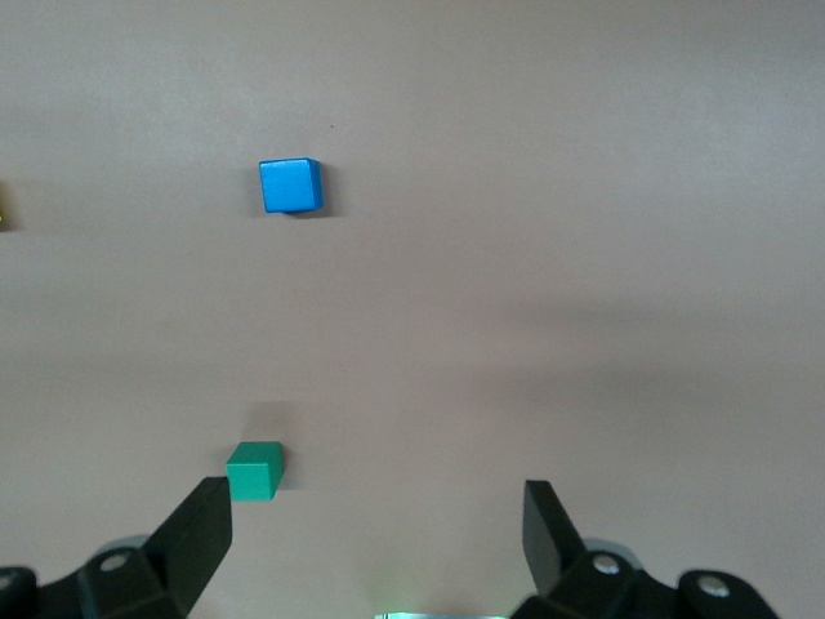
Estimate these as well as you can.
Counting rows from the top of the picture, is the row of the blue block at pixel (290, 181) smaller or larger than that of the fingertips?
smaller
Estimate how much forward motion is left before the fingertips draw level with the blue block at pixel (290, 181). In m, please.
0.34 m
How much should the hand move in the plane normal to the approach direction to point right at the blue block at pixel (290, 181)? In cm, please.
left by 11 cm and up by 15 cm
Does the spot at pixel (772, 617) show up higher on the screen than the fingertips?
no
